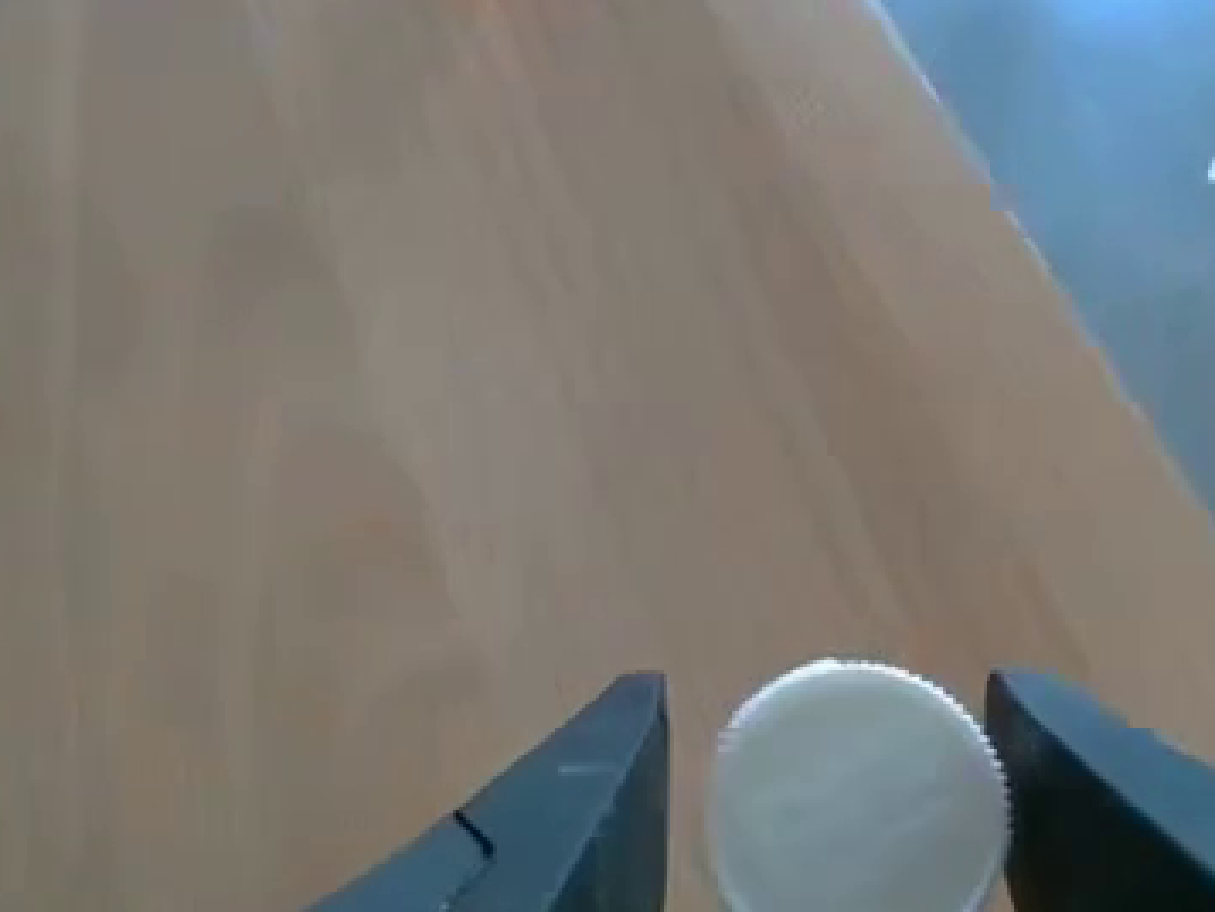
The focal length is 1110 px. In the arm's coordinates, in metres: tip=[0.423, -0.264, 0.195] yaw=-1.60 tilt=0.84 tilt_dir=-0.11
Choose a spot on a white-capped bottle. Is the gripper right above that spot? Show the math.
White-capped bottle: at (859, 811)
Where the gripper would land: (847, 710)
Offset right in the picture ≈ -0.002 m
Offset up in the picture ≈ -0.013 m
Picture right, in the arm's axes = (cos(yaw), sin(yaw)) = (cos(-1.60), sin(-1.60)) = (-0.029, -1.000)
Picture up, in the arm's axes = (-sin(yaw), cos(yaw)) = (1.000, -0.029)
Move = offset right × picture right + offset up × picture up = -0.002 × (-0.029, -1.000) + (-0.013) × (1.000, -0.029) = (-0.013, 0.002) m
Goal = tip + move = (0.423, -0.264) + (-0.013, 0.002) = (0.410, -0.262) m
Length of the move = √((-0.013)² + 0.002²) = 0.013 m
Lined up (within 0.02 m)? 0.013 < 0.02, so yes
